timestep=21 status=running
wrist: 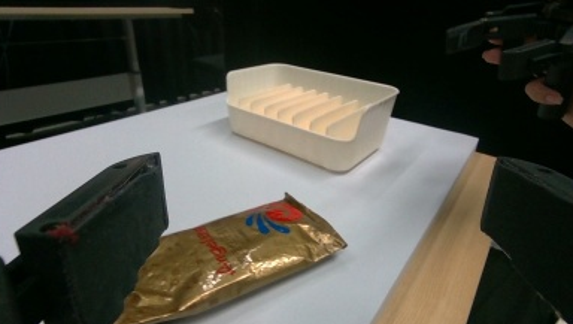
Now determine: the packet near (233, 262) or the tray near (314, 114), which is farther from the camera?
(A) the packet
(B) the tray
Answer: B
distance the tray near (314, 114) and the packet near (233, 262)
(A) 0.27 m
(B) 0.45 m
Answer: A
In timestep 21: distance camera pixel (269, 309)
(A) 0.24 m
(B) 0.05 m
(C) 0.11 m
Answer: A
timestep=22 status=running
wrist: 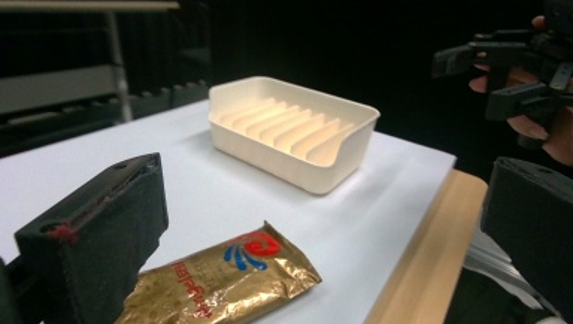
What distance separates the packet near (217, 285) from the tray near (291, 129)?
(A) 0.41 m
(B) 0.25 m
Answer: B
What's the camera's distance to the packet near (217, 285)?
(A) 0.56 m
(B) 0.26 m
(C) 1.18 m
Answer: B
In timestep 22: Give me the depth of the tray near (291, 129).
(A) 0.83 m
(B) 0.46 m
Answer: B
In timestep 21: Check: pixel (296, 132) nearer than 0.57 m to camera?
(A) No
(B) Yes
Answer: B
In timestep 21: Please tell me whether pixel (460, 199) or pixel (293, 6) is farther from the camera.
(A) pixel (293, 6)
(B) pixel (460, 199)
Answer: A
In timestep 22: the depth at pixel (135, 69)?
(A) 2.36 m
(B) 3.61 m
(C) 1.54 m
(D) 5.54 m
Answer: A
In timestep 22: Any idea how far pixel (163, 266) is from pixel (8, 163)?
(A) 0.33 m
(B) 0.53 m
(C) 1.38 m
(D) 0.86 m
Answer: A
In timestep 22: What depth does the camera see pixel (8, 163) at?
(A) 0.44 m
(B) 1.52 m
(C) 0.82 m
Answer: A
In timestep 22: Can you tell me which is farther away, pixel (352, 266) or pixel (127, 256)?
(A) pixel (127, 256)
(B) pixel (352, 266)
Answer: B
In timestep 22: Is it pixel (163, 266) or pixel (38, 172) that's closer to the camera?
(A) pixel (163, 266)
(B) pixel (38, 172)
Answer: A
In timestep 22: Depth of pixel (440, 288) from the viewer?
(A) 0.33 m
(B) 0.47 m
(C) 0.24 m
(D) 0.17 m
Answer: A
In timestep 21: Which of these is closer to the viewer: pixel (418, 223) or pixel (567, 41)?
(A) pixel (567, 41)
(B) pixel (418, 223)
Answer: A
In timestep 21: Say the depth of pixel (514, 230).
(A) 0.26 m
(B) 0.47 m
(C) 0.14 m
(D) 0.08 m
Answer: D
